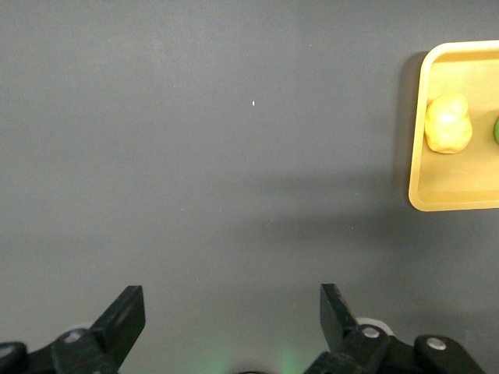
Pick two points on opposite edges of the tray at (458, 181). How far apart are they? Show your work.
Actual span ≈ 26.7 cm
Opposite edges: (453, 43), (453, 209)
Apparent span = 209 - 43 = 166 px
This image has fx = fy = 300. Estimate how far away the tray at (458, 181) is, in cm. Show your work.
Distance from the camera = focal length × actual span / apparent span = 300 × 26.7 / 166 = 48.3 cm
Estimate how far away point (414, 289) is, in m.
0.589
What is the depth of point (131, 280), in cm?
57.4
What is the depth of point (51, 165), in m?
0.510
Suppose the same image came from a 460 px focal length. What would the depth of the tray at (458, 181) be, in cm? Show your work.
Distance from the camera = focal length × actual span / apparent span = 460 × 26.7 / 166 = 74.0 cm
